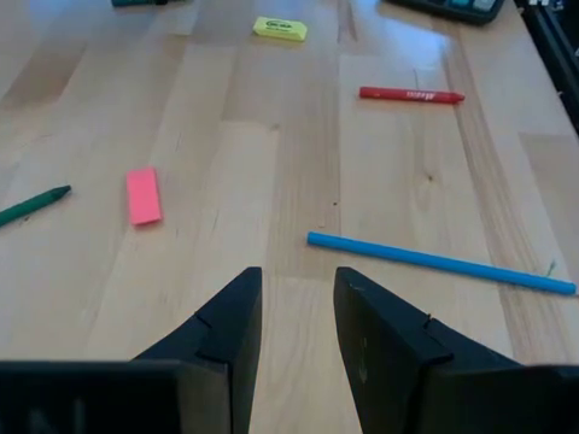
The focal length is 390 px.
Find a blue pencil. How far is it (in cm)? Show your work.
Pixel: (329, 241)
Opposite edges: (307, 236), (576, 290)
Size in pixels = sqrt((576 - 307)**2 + (290 - 236)**2) = 274 px
Actual size ~ 16.2 cm
Depth = focal length * actual size / size in pixels = 390 * 16.2 / 274 = 23.1 cm
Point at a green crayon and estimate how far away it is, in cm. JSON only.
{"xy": [53, 194], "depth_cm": 26.7}
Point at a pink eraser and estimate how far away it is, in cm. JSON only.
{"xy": [142, 179], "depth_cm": 27.4}
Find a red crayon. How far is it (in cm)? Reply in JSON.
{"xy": [370, 92], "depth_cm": 32.6}
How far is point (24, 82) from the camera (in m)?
0.340
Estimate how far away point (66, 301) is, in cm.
23.1
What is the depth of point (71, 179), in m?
0.281
